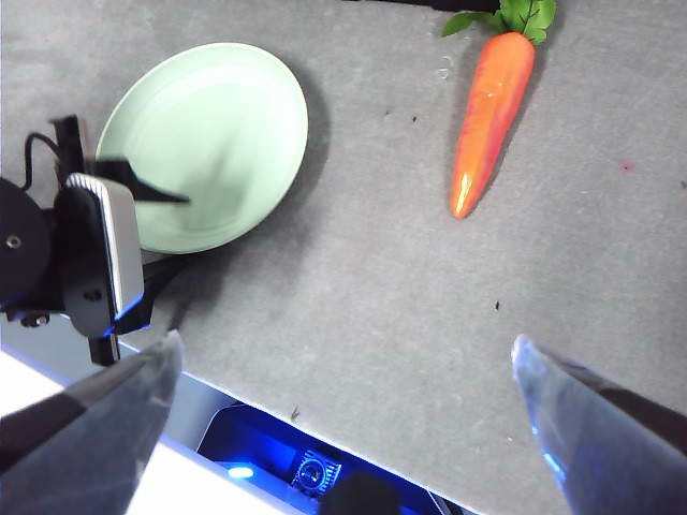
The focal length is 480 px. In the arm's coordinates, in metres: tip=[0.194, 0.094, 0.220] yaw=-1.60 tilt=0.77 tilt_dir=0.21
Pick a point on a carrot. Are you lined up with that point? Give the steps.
Carrot: pixel (488, 119)
Going straight down, the gripper lands at: (417, 406)
Error right in the image: about 0.061 m
Error up in the image: about 0.190 m
Image right, in the arm's axes = (cos(yaw), sin(yaw)) = (cos(-1.60), sin(-1.60)) = (-0.029, -1.000)
Image up, in the arm's axes = (-sin(yaw), cos(yaw)) = (1.000, -0.029)
Move = error right * image right + error up * image up = 0.061 * (-0.029, -1.000) + 0.190 * (1.000, -0.029) = (0.188, -0.067) m
Goal = tip + move = (0.194, 0.094) + (0.188, -0.067) = (0.382, 0.027) m
Distance to move = sqrt(0.188^2 + (-0.067)^2) = 0.200 m
Lined up (within 0.02 m)? 0.200 >= 0.02, so no
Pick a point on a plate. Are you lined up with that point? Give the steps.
Plate: pixel (216, 129)
Going straight down, the gripper lands at: (417, 406)
Error right in the image: about -0.169 m
Error up in the image: about 0.239 m
Image right, in the arm's axes = (cos(yaw), sin(yaw)) = (cos(-1.60), sin(-1.60)) = (-0.029, -1.000)
Image up, in the arm's axes = (-sin(yaw), cos(yaw)) = (1.000, -0.029)
Move = error right * image right + error up * image up = -0.169 * (-0.029, -1.000) + 0.239 * (1.000, -0.029) = (0.244, 0.162) m
Goal = tip + move = (0.194, 0.094) + (0.244, 0.162) = (0.438, 0.256) m
Distance to move = sqrt(0.244^2 + 0.162^2) = 0.293 m
Lined up (within 0.02 m)? 0.293 >= 0.02, so no
